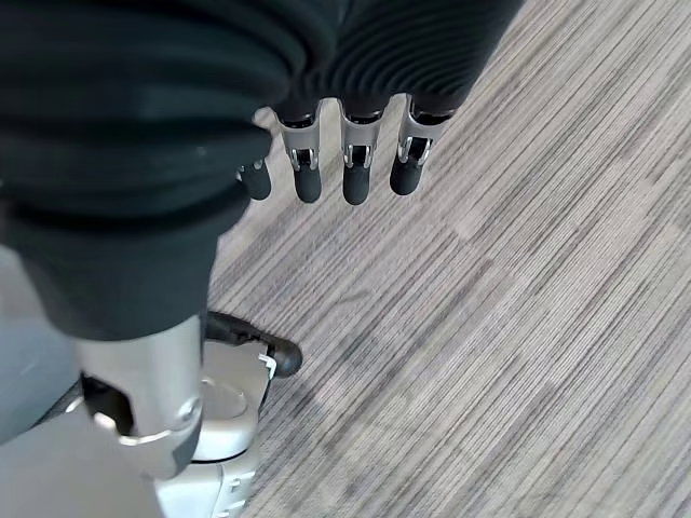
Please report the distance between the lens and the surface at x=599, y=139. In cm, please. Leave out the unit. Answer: 50
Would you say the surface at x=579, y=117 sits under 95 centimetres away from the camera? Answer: Yes.
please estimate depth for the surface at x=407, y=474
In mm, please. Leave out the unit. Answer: 464
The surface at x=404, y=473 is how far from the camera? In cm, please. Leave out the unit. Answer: 46
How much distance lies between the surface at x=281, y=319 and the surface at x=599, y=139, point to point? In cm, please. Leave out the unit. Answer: 54
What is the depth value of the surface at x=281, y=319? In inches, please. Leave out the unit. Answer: 19
